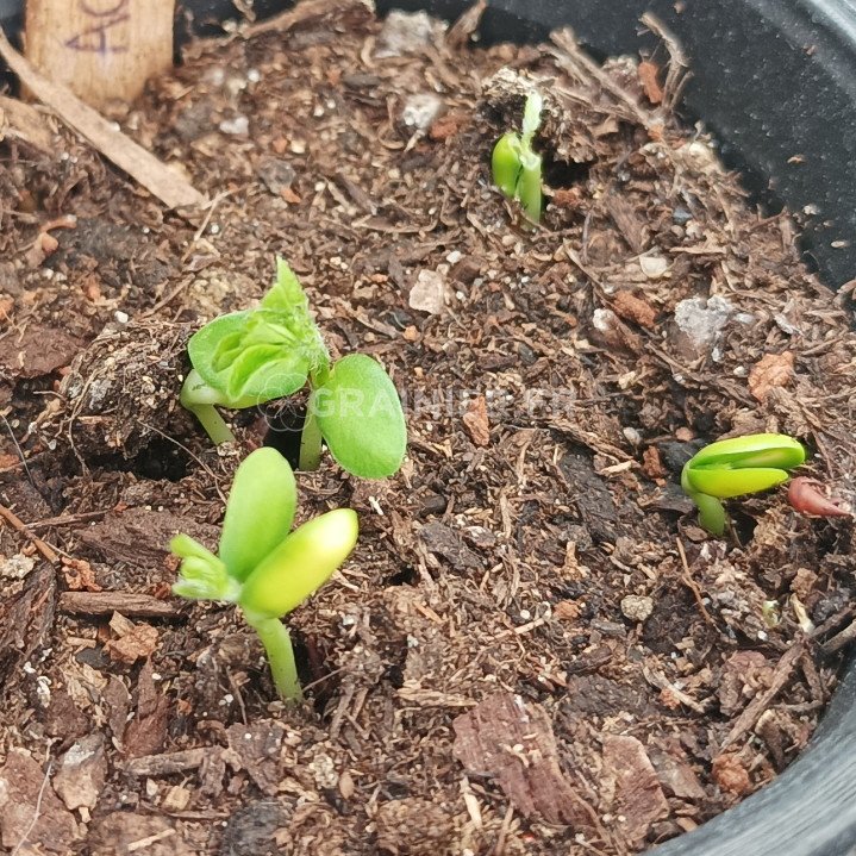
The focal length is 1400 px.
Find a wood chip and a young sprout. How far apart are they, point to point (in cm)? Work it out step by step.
Wood chip: pixel (519, 758), depth ≈ 13.7 cm
Young sprout: pixel (267, 557), depth ≈ 12.5 cm
Gap in the image plane ≈ 3.1 cm
Depth gap = 13.7 - 12.5 = 1.2 cm
Total distance = sqrt(gap in the image plane^2 + depth gap^2) = sqrt(3.1^2 + 1.2^2) = 3.3 cm
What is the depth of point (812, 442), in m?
0.155
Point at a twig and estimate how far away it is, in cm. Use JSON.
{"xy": [117, 605], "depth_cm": 14.9}
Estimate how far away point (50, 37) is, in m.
0.185
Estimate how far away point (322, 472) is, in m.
0.157
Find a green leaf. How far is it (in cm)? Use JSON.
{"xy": [257, 511], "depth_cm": 12.6}
